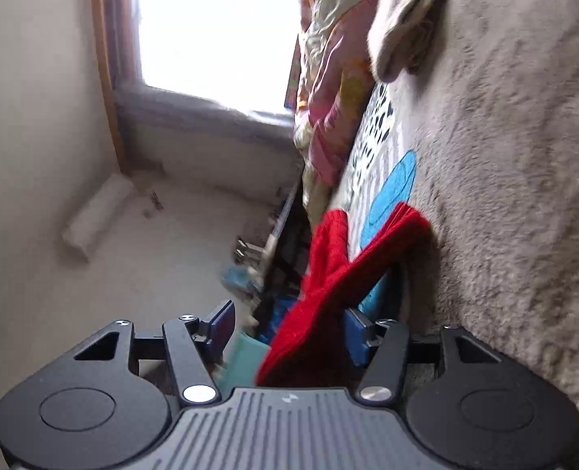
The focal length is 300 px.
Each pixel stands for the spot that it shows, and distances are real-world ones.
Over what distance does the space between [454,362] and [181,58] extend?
91.77 inches

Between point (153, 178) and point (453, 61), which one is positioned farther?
point (153, 178)

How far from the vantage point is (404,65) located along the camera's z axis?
253mm

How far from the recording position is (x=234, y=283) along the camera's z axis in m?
2.047

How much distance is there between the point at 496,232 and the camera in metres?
0.087

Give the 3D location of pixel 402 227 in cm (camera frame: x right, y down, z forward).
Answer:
(5.5, -0.4, 14.1)

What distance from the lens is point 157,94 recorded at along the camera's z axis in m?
1.902

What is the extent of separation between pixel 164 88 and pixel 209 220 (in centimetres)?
113.0

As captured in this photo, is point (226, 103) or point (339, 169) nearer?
point (339, 169)

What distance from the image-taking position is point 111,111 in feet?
6.607

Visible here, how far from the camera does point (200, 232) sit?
2347 millimetres

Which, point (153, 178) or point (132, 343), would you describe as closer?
point (132, 343)

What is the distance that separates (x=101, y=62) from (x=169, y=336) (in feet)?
8.167

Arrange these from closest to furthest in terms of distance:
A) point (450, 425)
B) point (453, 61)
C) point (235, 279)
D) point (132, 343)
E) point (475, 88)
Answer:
point (450, 425)
point (132, 343)
point (475, 88)
point (453, 61)
point (235, 279)

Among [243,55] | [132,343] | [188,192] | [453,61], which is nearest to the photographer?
[132,343]

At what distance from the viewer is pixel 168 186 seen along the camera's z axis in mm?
2578

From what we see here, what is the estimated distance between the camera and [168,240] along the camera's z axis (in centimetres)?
226.1

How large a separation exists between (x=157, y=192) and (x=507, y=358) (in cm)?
280.2

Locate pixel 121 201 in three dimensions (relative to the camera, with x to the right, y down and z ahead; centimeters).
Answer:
(-146.3, -29.2, 232.0)

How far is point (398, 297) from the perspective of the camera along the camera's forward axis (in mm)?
158

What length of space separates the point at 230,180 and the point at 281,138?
77.5 centimetres

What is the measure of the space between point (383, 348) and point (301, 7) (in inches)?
45.20

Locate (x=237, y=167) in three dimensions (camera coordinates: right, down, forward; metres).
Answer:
(-0.422, -0.545, 2.372)
